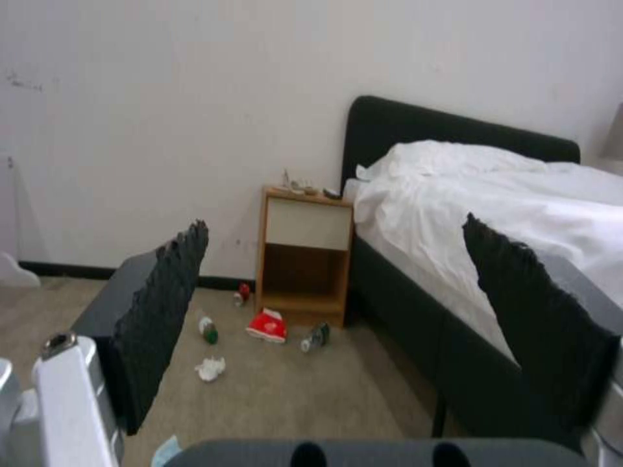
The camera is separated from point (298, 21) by 1.53 m.
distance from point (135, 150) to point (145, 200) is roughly 0.18 m
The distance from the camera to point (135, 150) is 1.49 m.
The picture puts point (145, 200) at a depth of 1.52 m.
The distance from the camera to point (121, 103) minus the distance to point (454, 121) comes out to -0.28 m.
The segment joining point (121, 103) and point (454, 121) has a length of 1.69 m.
